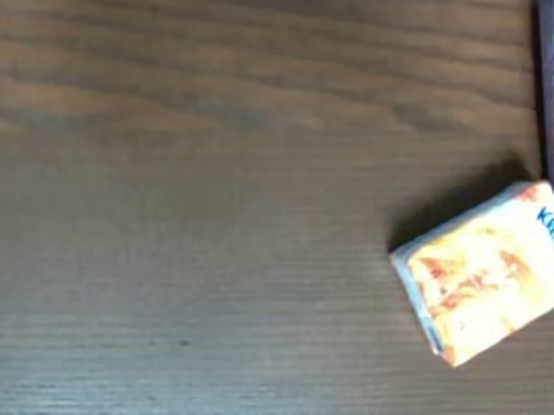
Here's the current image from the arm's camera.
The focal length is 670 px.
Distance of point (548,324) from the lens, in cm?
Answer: 32.1 cm
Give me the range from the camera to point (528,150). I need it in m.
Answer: 0.320 m
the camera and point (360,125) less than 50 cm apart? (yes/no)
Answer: yes
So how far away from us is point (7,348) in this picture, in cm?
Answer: 27.9 cm
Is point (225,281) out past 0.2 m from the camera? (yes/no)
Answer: yes
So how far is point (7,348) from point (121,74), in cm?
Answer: 12.6 cm
